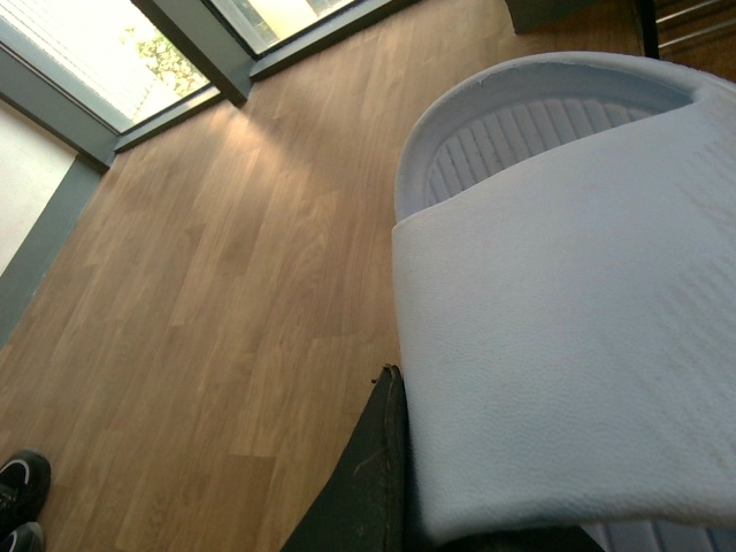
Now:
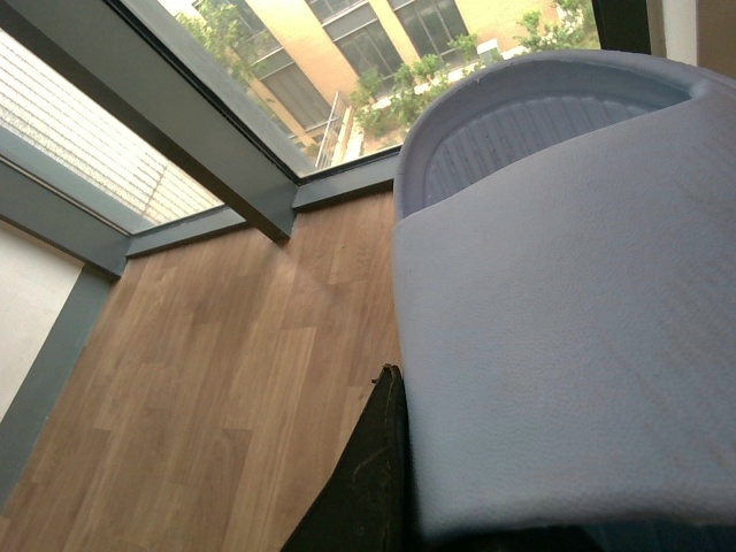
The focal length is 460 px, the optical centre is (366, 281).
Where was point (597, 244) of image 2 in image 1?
moved
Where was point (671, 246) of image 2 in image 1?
moved
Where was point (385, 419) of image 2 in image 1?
on the gripper
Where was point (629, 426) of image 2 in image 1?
on the gripper
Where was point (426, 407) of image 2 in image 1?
on the gripper
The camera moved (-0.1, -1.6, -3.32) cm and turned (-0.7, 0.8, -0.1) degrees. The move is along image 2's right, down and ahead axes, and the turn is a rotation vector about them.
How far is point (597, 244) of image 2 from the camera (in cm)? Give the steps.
Same point in image 1: it moved, so can't triangulate
Estimated depth ≈ 7.3 cm
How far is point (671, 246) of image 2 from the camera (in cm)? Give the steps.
Same point in image 1: it moved, so can't triangulate
Estimated depth ≈ 7.0 cm
